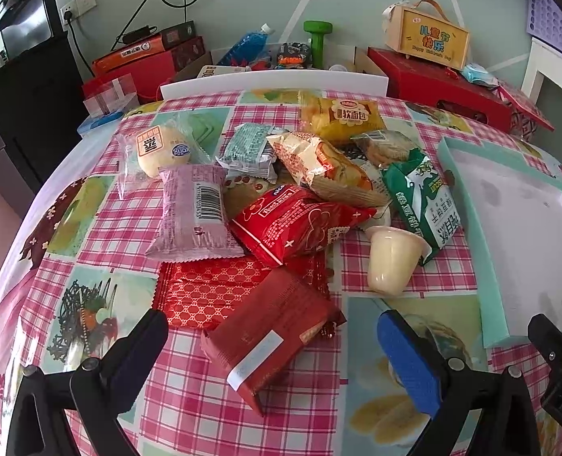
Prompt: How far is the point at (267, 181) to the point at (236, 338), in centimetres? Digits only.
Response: 15.4

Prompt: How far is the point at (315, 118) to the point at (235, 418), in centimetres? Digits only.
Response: 26.1

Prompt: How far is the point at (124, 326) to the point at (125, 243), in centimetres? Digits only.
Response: 7.9

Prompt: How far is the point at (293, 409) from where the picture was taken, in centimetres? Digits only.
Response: 11.6

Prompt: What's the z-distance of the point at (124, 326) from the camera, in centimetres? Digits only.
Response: 14.8

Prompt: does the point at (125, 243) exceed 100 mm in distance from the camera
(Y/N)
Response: Y

